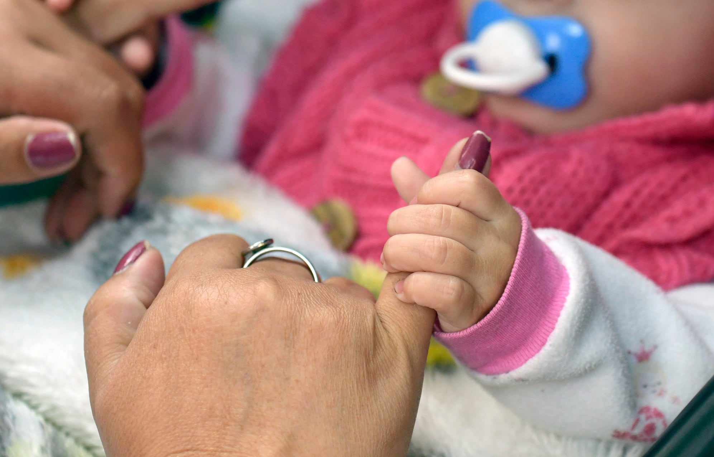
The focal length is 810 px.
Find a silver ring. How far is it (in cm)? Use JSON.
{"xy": [270, 248], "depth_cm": 22.4}
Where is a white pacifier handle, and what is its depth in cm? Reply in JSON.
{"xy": [498, 61], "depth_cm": 31.0}
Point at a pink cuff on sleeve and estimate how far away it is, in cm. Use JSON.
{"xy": [515, 312], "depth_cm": 22.2}
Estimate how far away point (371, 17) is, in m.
0.39
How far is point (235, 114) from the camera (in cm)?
41.1
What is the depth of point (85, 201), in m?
0.30
